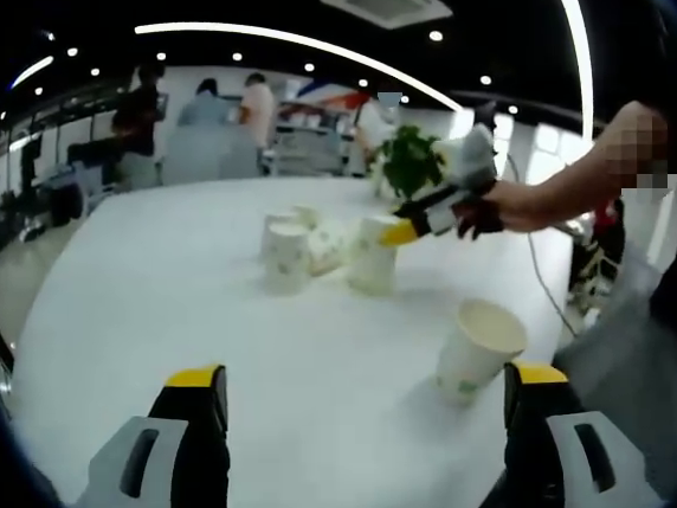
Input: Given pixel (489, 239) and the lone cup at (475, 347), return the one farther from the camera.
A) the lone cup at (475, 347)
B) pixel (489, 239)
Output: B)
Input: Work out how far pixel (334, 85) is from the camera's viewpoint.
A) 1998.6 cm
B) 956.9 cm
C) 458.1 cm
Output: C)
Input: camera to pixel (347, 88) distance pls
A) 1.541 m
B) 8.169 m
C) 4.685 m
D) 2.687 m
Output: C)
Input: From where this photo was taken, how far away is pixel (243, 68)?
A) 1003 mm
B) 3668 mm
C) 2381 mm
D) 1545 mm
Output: B)
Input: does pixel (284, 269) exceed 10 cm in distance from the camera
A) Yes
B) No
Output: A)
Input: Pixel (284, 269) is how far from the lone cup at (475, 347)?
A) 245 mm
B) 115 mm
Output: A)
